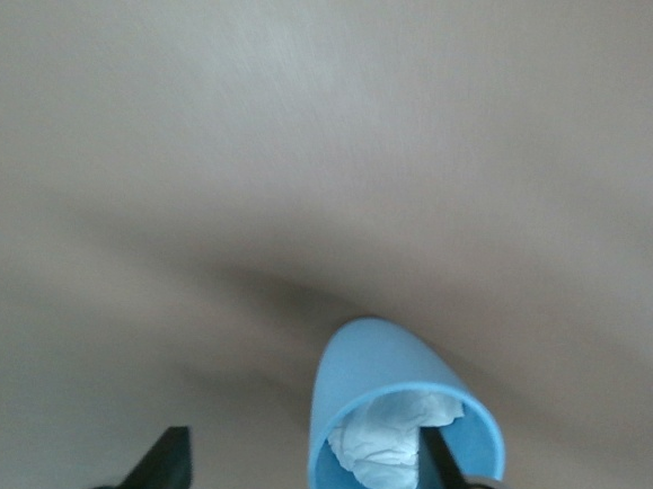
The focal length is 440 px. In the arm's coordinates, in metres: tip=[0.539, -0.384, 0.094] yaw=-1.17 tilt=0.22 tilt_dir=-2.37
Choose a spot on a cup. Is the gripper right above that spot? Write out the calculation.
Cup: at (371, 359)
Going straight down, the gripper lands at: (300, 330)
Gap right in the picture ≈ 0.032 m
Gap up in the picture ≈ 0.012 m (measured parallel to the ground, though from here the point appears below the landing spot)
Picture right, in the arm's axes = (cos(yaw), sin(yaw)) = (cos(-1.17), sin(-1.17)) = (0.390, -0.921)
Picture up, in the arm's axes = (-sin(yaw), cos(yaw)) = (0.921, 0.390)
Move = gap right × picture right + gap up × picture up = 0.032 × (0.390, -0.921) + 0.012 × (0.921, 0.390) = (0.024, -0.025) m
Goal = tip + move = (0.539, -0.384) + (0.024, -0.025) = (0.563, -0.409) m
Distance to move = √(0.024² + (-0.025)²) = 0.035 m
Lined up (within 0.02 m)? 0.035 ≥ 0.02, so no
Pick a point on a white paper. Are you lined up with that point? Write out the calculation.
White paper: at (374, 442)
Going straight down, the gripper lands at: (300, 330)
Gap right in the picture ≈ 0.034 m
Gap up in the picture ≈ -0.034 m
Picture right, in the arm's axes = (cos(yaw), sin(yaw)) = (cos(-1.17), sin(-1.17)) = (0.390, -0.921)
Picture up, in the arm's axes = (-sin(yaw), cos(yaw)) = (0.921, 0.390)
Move = gap right × picture right + gap up × picture up = 0.034 × (0.390, -0.921) + (-0.034) × (0.921, 0.390) = (-0.018, -0.045) m
Goal = tip + move = (0.539, -0.384) + (-0.018, -0.045) = (0.521, -0.429) m
Distance to move = √((-0.018)² + (-0.045)²) = 0.048 m
Lined up (within 0.02 m)? 0.048 ≥ 0.02, so no
